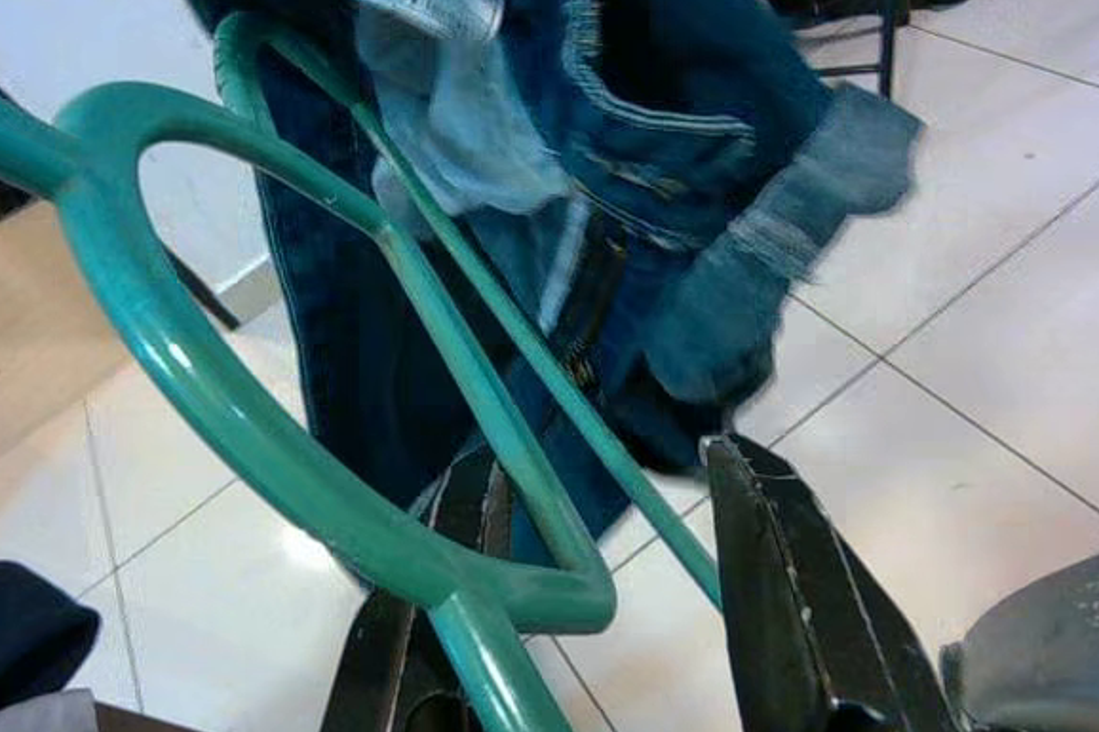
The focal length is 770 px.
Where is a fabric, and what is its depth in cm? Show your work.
Pixel: (16, 639)
Endpoints: (16, 563), (16, 702)
Apparent size = 702 - 563 = 139 px
Actual size: about 6.9 cm
Depth = focal length * actual size / apparent size = 770 * 6.9 / 139 = 38.2 cm
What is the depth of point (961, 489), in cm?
85.2
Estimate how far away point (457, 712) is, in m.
0.071
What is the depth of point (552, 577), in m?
0.086
